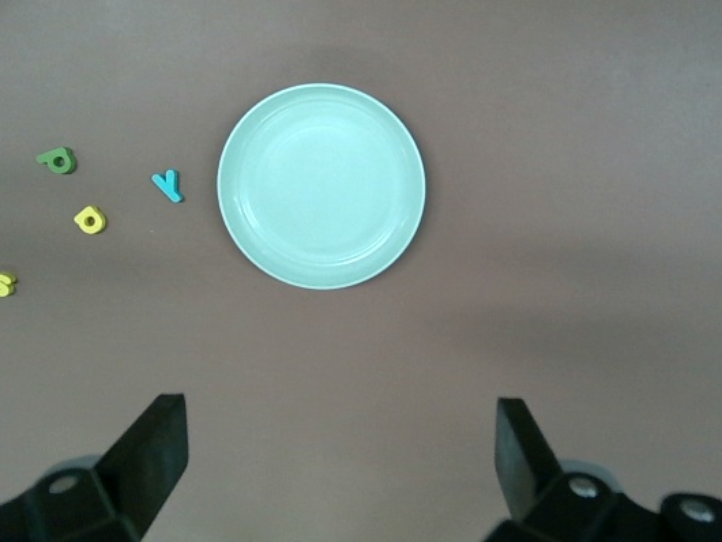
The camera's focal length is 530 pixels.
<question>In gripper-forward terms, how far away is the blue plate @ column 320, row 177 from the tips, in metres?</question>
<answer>0.366 metres</answer>
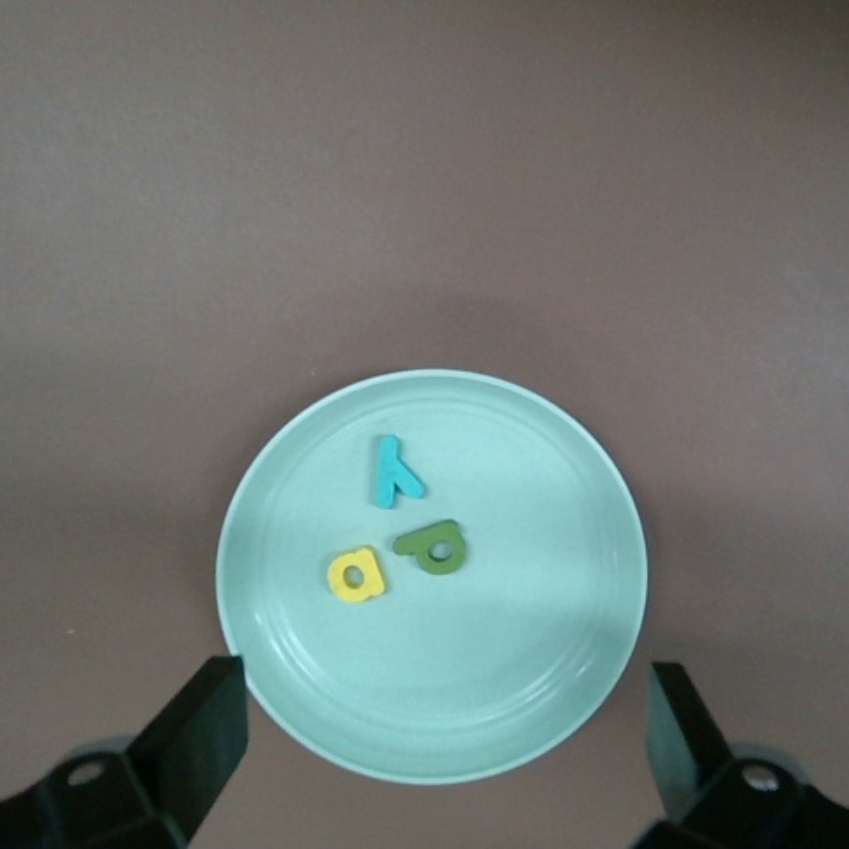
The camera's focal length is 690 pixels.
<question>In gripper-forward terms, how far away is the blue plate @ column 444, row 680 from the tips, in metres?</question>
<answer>0.169 metres</answer>
